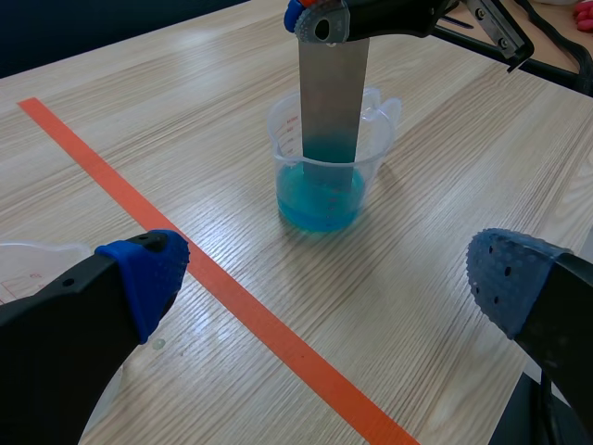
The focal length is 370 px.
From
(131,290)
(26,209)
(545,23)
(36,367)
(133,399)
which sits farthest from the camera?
(545,23)

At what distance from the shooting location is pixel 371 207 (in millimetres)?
333

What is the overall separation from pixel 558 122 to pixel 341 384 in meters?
0.431

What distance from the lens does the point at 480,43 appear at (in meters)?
0.578

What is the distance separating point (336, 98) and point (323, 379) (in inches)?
7.20

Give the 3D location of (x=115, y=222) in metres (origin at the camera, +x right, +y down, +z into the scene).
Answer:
(-0.154, -0.006, 0.304)

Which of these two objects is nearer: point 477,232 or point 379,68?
point 477,232

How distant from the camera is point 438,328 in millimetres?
261

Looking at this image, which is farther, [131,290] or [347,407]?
[347,407]

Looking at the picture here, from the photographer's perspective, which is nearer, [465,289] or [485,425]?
[485,425]

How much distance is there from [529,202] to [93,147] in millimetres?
434

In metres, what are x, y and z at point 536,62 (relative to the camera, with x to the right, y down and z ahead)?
(0.357, -0.252, 0.542)

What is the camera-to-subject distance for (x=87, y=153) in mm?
356

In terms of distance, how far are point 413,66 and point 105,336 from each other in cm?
54.3

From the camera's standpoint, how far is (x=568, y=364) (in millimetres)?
80

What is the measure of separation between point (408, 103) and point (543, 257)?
408 mm

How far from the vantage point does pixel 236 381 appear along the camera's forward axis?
0.229 metres

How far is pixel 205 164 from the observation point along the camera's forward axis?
35.6cm

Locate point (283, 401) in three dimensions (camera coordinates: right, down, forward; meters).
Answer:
(-0.010, 0.106, 0.223)

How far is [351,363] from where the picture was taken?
24.1 cm

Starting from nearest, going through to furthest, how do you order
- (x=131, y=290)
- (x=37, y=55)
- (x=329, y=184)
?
(x=131, y=290) < (x=329, y=184) < (x=37, y=55)

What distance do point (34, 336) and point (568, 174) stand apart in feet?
1.533

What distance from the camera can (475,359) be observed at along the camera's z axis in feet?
0.815
